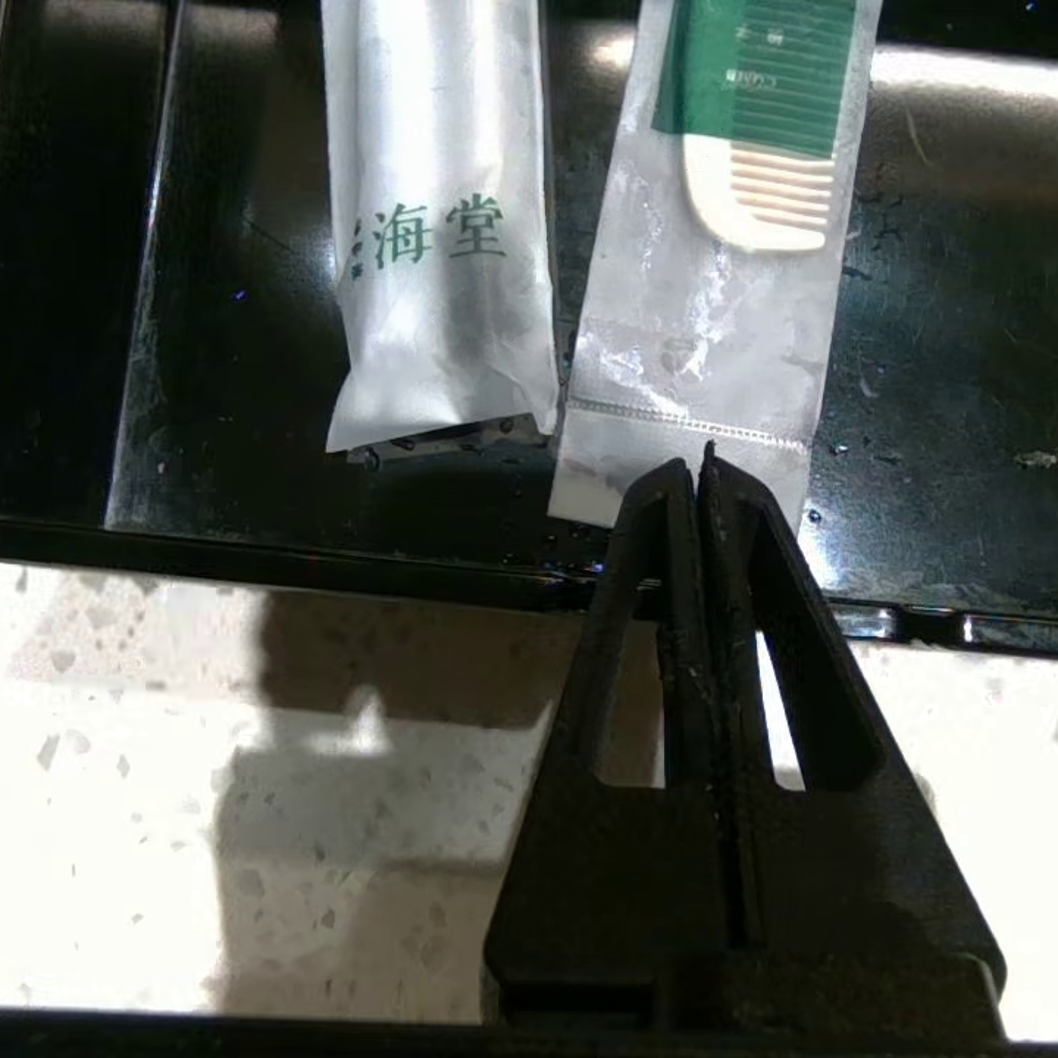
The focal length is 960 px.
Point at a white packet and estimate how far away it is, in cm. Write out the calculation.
Location: (441, 234)
Endpoints: (333, 226), (548, 224)
Apparent size = √((548 − 333)² + (226 − 224)²) = 215 px
Actual size ≈ 3.3 cm
Depth = focal length × actual size ÷ apparent size = 960 × 3.3 ÷ 215 = 14.7 cm
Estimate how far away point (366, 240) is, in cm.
14.0
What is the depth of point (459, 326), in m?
0.137
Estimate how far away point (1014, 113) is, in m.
0.166
